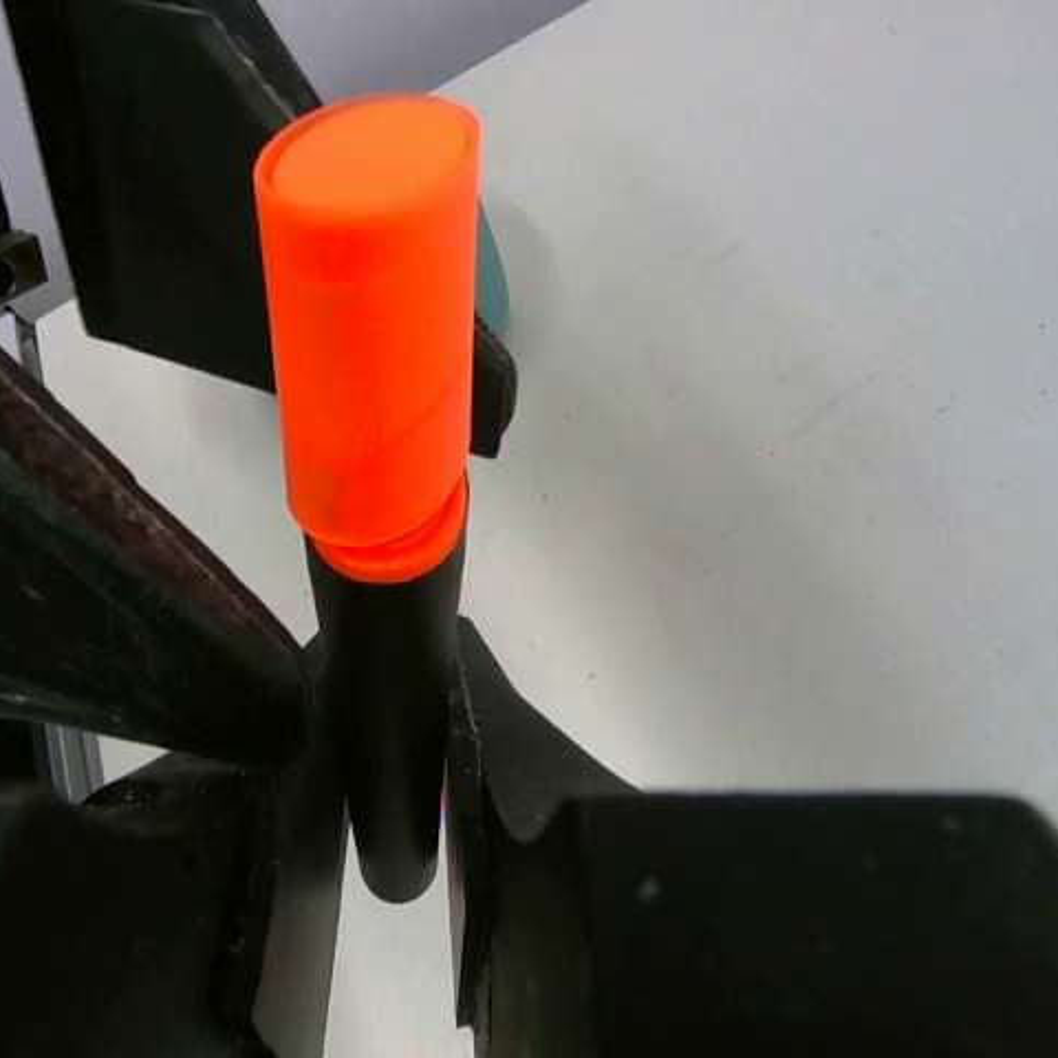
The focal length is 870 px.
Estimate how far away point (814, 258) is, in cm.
44.1
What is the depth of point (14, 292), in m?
0.143
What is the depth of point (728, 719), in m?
0.356
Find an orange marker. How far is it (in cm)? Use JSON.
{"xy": [366, 186], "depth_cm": 5.9}
